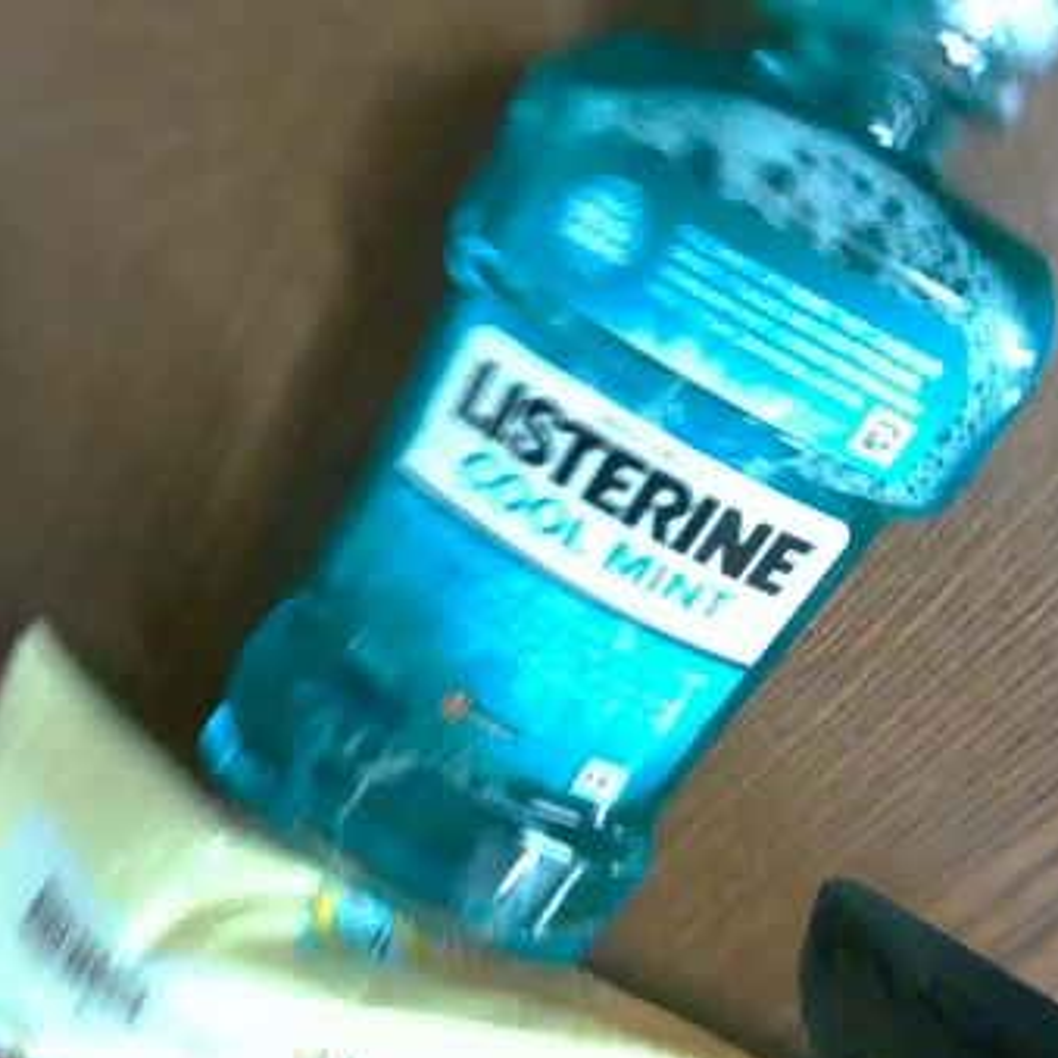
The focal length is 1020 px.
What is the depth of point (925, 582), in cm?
16.4
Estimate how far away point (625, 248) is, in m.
0.123
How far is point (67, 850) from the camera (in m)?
0.161
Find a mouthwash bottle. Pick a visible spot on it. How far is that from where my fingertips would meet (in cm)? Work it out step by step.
Where the fingertips would meet: at (382, 929), depth ~ 9.5 cm
Mouthwash bottle: at (738, 354), depth ~ 12.2 cm
Forward = object depth - fingertip depth = 12.2 - 9.5 = 2.7 cm
Right of the fingertips ~ 4.3 cm
Down from the fingertips ~ -5.9 cm
Total distance = sqrt(forward**2 + right**2 + down**2) = sqrt(2.7**2 + 4.3**2 + (-5.9)**2) = 7.8 cm
